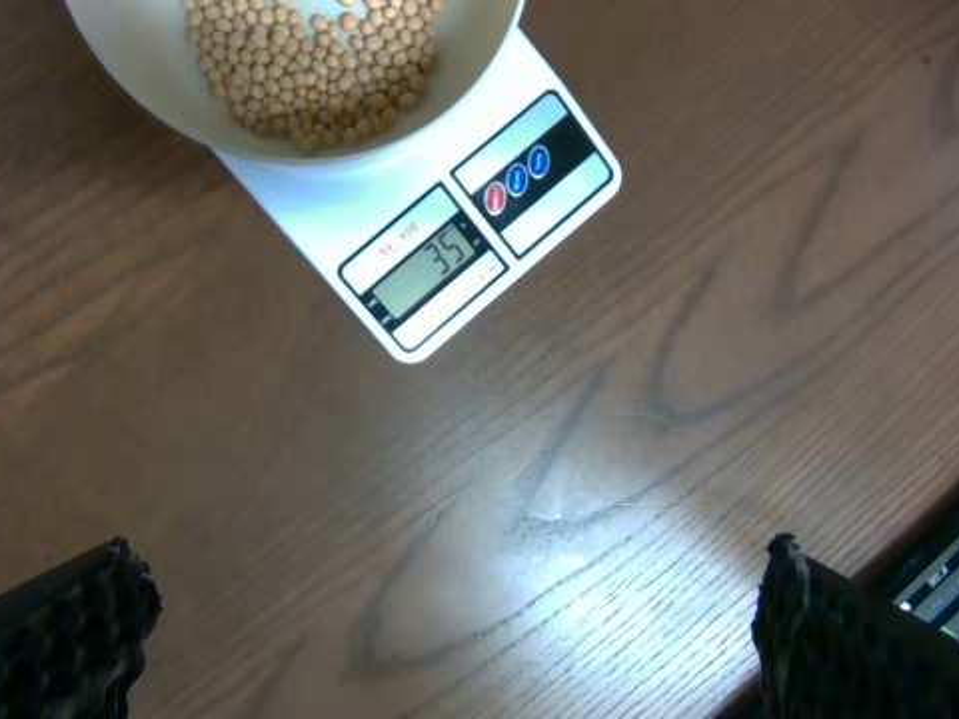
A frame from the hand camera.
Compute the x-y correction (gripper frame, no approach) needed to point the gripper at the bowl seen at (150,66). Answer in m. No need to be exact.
0.12 m left, then 0.06 m up.
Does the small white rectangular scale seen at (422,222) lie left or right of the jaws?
Left.
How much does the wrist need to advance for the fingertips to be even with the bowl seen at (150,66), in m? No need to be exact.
0.20 m.
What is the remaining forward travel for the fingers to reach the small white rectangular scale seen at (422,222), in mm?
243 mm.
